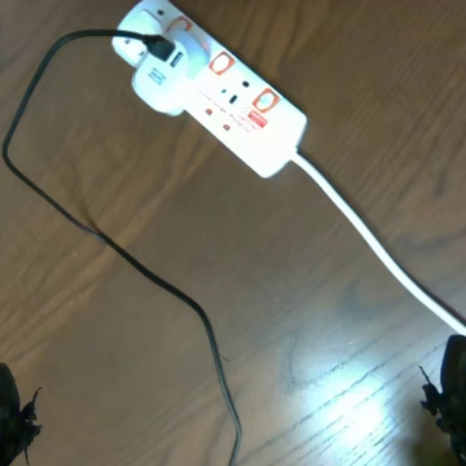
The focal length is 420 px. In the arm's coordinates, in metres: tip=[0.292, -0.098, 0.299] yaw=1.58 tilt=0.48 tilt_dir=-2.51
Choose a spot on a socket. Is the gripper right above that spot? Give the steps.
Socket: pixel (233, 102)
Going straight down, the gripper lands at: (311, 254)
Gap right in the image ≈ -0.069 m
Gap up in the image ≈ 0.138 m
Image right, in the arm's axes = (cos(yaw), sin(yaw)) = (cos(1.58), sin(1.58)) = (-0.009, 1.000)
Image up, in the arm's axes = (-sin(yaw), cos(yaw)) = (-1.000, -0.009)
Move = gap right * image right + gap up * image up = -0.069 * (-0.009, 1.000) + 0.138 * (-1.000, -0.009) = (-0.137, -0.070) m
New position = tip + move = (0.292, -0.098) + (-0.137, -0.070) = (0.155, -0.168) m
Distance to move = sqrt((-0.137)^2 + (-0.070)^2) = 0.154 m
Lined up (within 0.02 m)? 0.154 >= 0.02, so no
